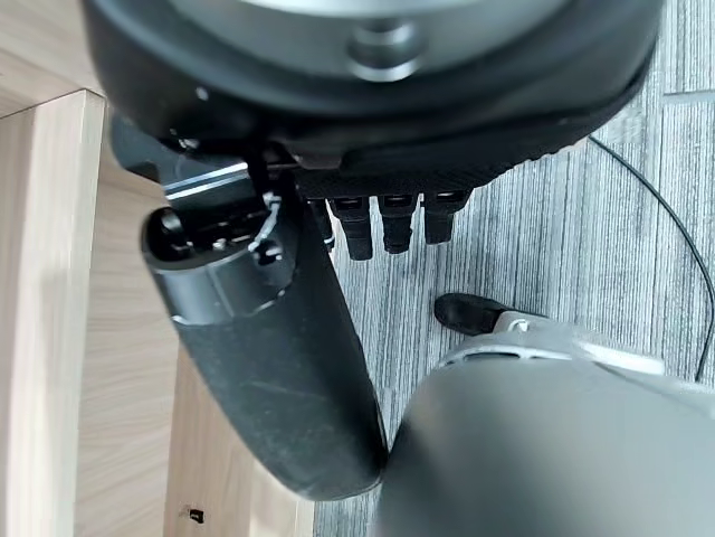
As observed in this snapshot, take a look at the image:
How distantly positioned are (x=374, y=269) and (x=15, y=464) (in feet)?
1.69

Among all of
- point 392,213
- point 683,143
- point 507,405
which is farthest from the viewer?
point 683,143

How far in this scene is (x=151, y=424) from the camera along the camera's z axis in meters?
0.64

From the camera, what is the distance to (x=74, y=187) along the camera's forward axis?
0.929 ft

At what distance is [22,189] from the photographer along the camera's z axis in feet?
1.03

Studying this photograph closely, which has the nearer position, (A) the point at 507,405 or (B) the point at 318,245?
(B) the point at 318,245

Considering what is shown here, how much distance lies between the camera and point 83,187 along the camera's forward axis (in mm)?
287

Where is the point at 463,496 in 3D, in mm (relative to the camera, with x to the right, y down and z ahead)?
(22, 45, 70)

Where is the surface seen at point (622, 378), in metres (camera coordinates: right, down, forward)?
(0.076, 0.029, 0.096)

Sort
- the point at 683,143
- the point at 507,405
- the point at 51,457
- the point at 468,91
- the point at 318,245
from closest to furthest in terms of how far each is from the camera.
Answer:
the point at 468,91 < the point at 318,245 < the point at 507,405 < the point at 51,457 < the point at 683,143

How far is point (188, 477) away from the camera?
0.66 meters

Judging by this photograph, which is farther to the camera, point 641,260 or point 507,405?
point 641,260

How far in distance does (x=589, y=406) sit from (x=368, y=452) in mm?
56

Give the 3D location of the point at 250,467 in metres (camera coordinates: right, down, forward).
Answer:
(-0.192, 0.343, 0.615)

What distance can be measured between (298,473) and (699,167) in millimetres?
676

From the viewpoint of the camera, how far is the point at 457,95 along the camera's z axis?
4.5cm

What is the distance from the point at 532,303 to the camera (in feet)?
1.85

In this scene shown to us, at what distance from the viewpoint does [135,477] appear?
61.2 centimetres

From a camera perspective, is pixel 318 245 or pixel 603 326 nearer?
pixel 318 245

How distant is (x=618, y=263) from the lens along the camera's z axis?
529 millimetres

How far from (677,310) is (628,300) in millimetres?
66

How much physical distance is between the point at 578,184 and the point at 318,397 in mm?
627

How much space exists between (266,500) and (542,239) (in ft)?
2.15
